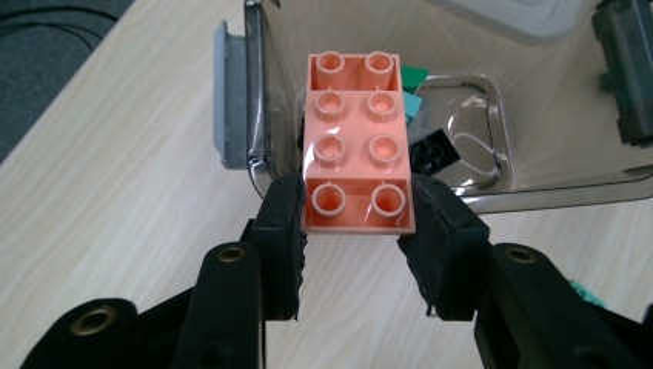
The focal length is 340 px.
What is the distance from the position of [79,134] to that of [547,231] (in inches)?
17.43

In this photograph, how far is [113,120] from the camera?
317 mm

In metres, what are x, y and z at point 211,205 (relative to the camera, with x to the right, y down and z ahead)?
(-0.103, 0.018, 0.302)

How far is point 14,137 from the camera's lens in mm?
947

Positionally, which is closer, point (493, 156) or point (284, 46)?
point (284, 46)

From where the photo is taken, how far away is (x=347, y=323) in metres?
0.283

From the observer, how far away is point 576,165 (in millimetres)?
310

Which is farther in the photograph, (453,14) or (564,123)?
(453,14)

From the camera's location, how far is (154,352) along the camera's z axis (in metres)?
0.061

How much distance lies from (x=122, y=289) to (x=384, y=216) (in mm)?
286

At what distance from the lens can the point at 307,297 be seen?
11.30 inches

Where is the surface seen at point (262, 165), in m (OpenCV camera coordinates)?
(-0.034, -0.010, 0.177)

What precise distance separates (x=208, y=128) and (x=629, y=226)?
15.60 inches

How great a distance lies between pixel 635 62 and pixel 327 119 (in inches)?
8.60

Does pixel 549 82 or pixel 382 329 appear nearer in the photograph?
pixel 382 329

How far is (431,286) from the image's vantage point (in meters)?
0.082

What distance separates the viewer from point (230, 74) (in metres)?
0.200

